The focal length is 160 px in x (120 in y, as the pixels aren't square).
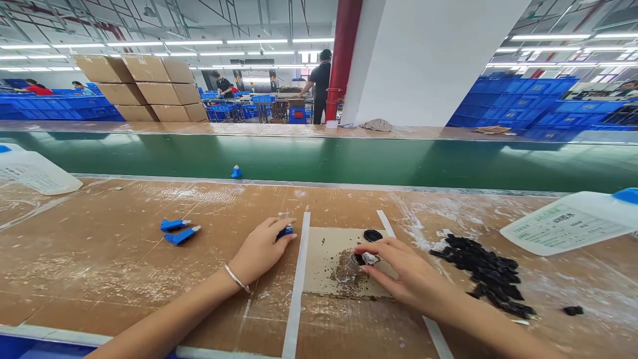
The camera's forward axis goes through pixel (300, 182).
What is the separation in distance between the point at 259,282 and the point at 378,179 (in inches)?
68.11

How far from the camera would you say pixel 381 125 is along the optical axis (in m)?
1.092

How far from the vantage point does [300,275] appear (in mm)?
261

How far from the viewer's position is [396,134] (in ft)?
3.570

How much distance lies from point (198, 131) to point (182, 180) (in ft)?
2.545

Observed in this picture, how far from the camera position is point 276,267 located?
0.276 m

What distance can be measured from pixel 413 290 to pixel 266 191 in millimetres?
388

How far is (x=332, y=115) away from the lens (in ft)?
5.789

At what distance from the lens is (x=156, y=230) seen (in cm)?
35.1

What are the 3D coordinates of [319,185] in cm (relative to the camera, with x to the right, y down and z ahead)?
(5.8, 1.3, 49.9)

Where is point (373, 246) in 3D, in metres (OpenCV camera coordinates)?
(0.096, 0.112, 0.211)

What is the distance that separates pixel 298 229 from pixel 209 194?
0.297 metres

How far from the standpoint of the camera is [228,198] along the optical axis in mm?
439

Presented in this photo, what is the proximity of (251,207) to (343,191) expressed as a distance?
0.262m

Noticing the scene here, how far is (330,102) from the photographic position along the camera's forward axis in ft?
5.555

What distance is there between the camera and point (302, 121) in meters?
3.215

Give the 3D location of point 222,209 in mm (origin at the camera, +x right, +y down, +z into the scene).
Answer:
(-197, 89, 401)

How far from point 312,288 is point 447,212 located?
1.290 feet
